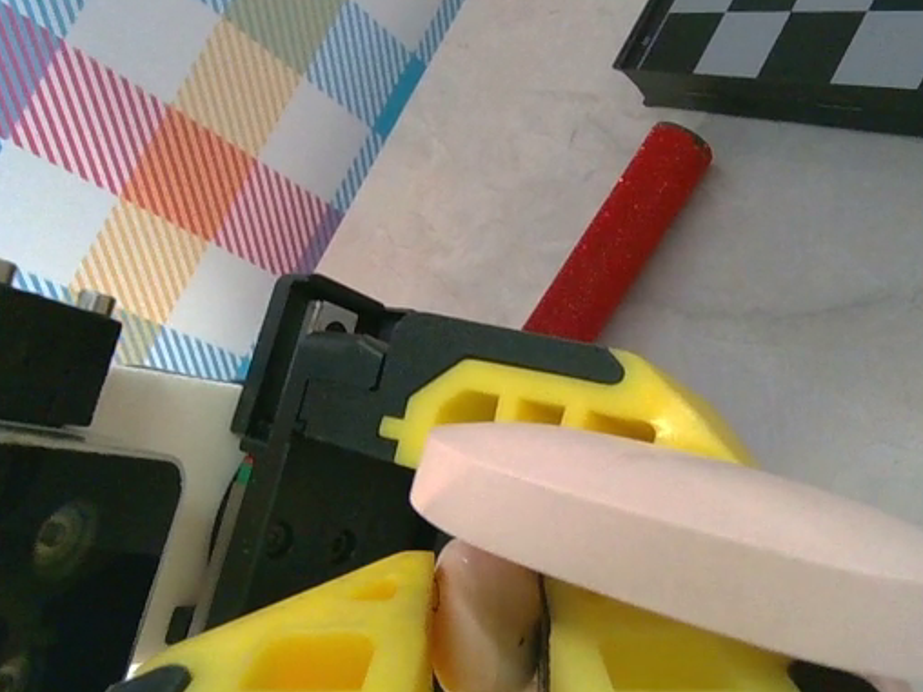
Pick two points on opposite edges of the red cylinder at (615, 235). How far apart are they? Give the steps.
Actual span ~ 3.8 cm
Edge pixels: (593, 221), (649, 257)
Apparent span = sqrt((649 - 593)**2 + (257 - 221)**2) = 67 px
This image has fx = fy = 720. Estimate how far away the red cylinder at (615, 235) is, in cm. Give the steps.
Distance from the camera = focal length * actual span / apparent span = 720 * 3.8 / 67 = 40.8 cm
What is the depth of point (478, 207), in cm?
53.9
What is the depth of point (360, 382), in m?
0.121
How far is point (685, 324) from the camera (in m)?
0.388
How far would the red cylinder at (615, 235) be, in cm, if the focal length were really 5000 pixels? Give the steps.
Distance from the camera = focal length * actual span / apparent span = 5000 * 3.8 / 67 = 283.6 cm
